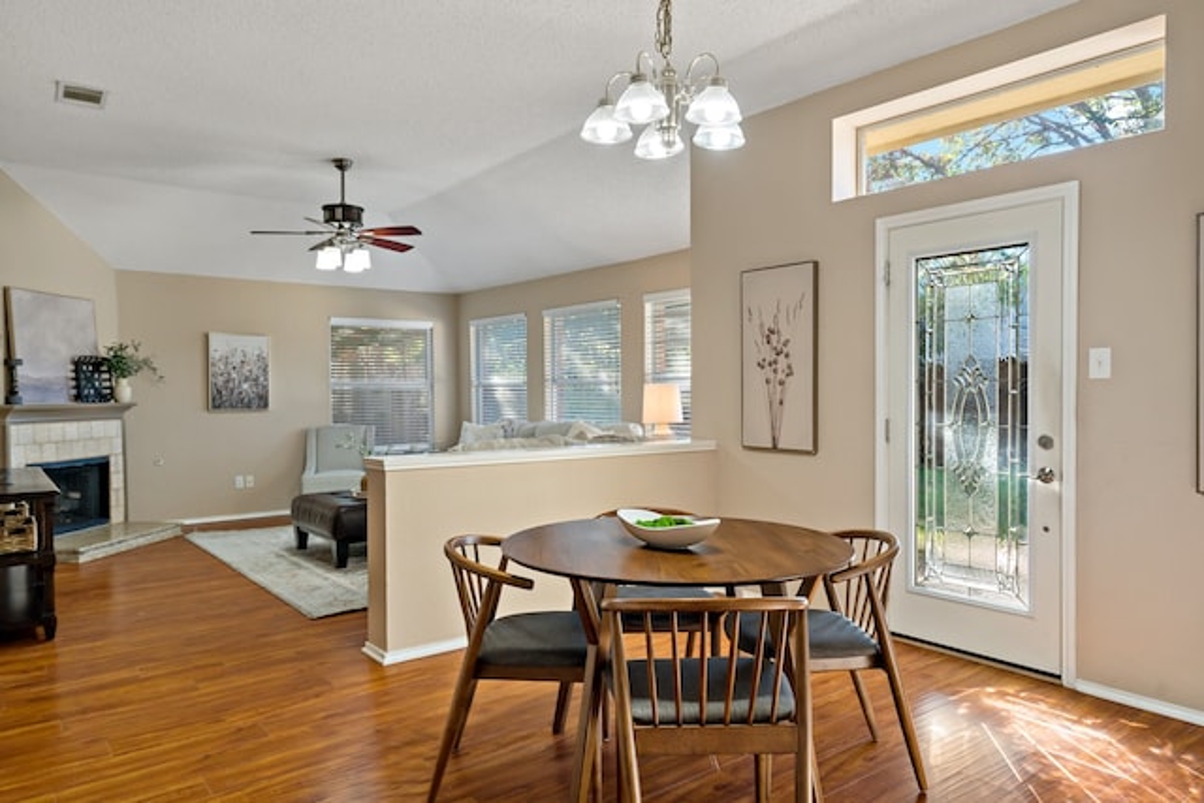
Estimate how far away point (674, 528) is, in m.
2.416
